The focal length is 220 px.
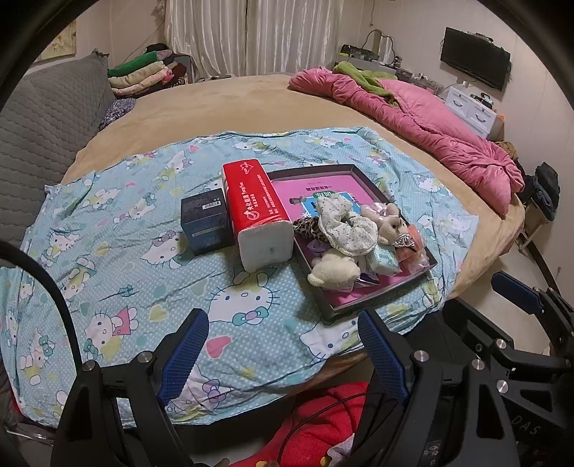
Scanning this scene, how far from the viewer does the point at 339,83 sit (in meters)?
0.843

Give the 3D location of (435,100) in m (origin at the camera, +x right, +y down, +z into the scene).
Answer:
(0.838, -0.839, 0.787)

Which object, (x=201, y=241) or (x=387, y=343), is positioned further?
(x=201, y=241)

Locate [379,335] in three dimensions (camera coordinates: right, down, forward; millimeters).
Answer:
(43, 39, 89)

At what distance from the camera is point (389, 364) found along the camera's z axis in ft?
0.247

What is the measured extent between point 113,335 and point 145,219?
0.787 feet

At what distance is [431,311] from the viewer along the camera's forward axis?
1.025ft

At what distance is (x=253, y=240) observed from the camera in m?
0.281

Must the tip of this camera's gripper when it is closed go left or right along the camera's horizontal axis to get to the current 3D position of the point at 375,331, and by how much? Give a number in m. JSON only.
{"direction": "right", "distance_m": 0.043}

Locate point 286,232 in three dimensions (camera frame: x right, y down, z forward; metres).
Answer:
(0.002, -0.025, 0.291)

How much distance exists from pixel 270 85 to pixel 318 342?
1457mm

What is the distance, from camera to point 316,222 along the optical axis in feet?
1.011

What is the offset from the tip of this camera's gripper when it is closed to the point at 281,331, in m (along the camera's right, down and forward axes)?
(-0.004, 0.069, 0.141)

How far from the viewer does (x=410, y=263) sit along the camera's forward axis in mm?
324

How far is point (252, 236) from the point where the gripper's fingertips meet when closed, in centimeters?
15.9

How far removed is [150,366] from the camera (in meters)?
0.068

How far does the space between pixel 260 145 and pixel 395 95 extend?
874 millimetres

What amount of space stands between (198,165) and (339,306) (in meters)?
0.470

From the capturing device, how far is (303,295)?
12.24 inches

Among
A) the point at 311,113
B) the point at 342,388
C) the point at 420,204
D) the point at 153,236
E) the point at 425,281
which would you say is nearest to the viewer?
the point at 342,388

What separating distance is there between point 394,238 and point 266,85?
136.6cm

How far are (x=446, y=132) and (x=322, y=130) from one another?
559 millimetres

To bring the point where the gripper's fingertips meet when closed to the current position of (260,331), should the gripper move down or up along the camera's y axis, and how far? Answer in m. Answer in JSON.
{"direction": "down", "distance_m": 0.068}

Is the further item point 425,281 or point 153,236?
point 153,236

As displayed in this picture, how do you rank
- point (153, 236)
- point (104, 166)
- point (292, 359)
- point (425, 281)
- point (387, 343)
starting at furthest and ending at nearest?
point (104, 166)
point (153, 236)
point (425, 281)
point (292, 359)
point (387, 343)

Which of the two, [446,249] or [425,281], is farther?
[446,249]

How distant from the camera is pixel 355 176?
48.0cm
